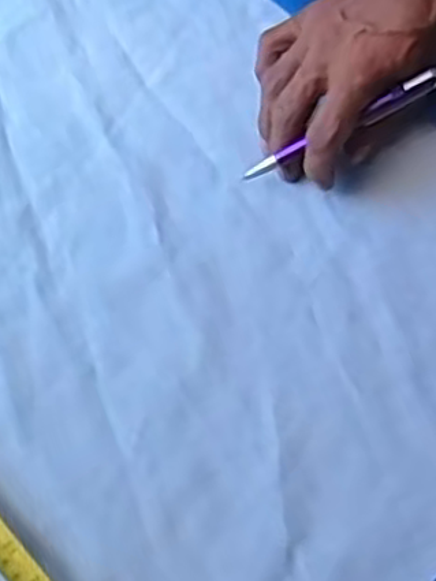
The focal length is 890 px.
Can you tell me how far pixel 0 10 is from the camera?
0.595 metres

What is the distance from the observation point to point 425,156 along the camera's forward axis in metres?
0.568

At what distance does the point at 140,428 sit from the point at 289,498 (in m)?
0.099

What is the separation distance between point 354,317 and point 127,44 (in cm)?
23.6

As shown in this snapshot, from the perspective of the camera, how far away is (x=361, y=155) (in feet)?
1.830

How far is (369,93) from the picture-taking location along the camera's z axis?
0.515 metres

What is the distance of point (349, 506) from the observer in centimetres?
55.2

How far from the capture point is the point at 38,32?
0.591 m

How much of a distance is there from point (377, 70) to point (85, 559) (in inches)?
13.11

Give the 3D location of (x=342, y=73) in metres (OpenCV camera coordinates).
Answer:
(0.073, -0.129, 0.511)

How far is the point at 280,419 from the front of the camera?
560 mm

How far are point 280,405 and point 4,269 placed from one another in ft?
0.634

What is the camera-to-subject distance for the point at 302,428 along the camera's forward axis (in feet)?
1.835

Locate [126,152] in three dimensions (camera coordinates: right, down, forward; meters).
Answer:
(-0.060, -0.091, 0.584)

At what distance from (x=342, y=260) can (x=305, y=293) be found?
32 millimetres

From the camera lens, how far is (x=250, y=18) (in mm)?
592

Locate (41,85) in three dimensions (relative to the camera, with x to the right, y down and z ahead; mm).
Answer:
(-117, -136, 589)
